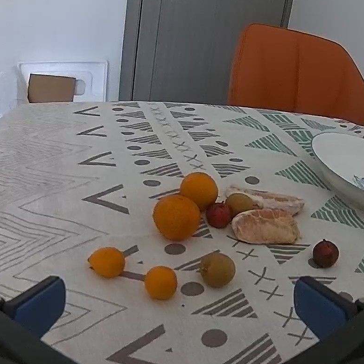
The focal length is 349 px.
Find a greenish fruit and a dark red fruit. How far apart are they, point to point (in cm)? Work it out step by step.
Greenish fruit: at (218, 269), depth: about 25.8 cm
Dark red fruit: at (325, 253), depth: about 29.3 cm
Difference across the image: about 10.3 cm
Depth difference = 29.3 - 25.8 = 3.5 cm
Distance = sqrt(difference across the image^2 + depth difference^2) = sqrt(10.3^2 + 3.5^2) = 10.9 cm
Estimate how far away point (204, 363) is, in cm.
20.7
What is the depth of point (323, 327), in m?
0.108
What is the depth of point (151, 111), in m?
0.560
